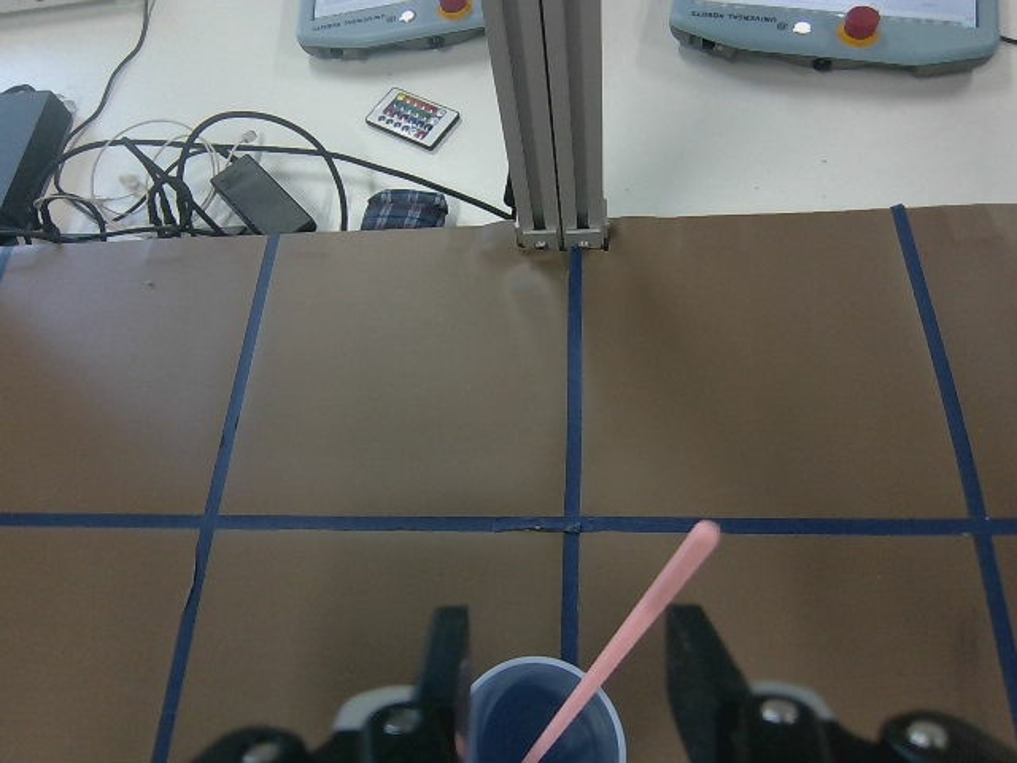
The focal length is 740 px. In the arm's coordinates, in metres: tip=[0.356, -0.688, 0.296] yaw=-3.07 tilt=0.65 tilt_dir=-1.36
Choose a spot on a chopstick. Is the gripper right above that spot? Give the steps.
Chopstick: at (636, 628)
Going straight down, the gripper lands at: (593, 736)
Gap right in the picture ≈ 0.018 m
Gap up in the picture ≈ 0.017 m
Picture right, in the arm's axes = (cos(yaw), sin(yaw)) = (cos(-3.07), sin(-3.07)) = (-0.997, -0.072)
Picture up, in the arm's axes = (-sin(yaw), cos(yaw)) = (0.072, -0.997)
Move = gap right × picture right + gap up × picture up = 0.018 × (-0.997, -0.072) + 0.017 × (0.072, -0.997) = (-0.017, -0.018) m
Goal = tip + move = (0.356, -0.688) + (-0.017, -0.018) = (0.339, -0.706) m
Length of the move = √((-0.017)² + (-0.018)²) = 0.025 m
Lined up (within 0.02 m)? 0.025 ≥ 0.02, so no
